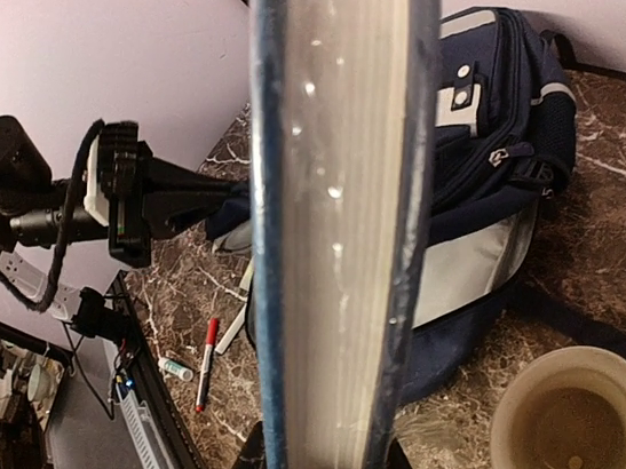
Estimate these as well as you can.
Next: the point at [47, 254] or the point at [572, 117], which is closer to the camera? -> The point at [572, 117].
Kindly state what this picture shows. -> The picture shows a thick blue-covered book held in front of an open dark blue backpack on a brown marble-patterned surface, with robotic equipment to the left.
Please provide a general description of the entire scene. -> A thick book with a blue cover is held upright close to the camera, with the edges of its pages facing the viewer. Behind it, an open dark blue backpack rests on a brown marble-patterned surface, alongside a red marker, a small white tube and a round beige container. Black robotic equipment with cables is visible on the left, in front of a pale wall.
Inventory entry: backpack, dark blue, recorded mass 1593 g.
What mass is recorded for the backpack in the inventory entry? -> The recorded mass of the backpack is 1593 g.
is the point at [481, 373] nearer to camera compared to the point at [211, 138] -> Yep.
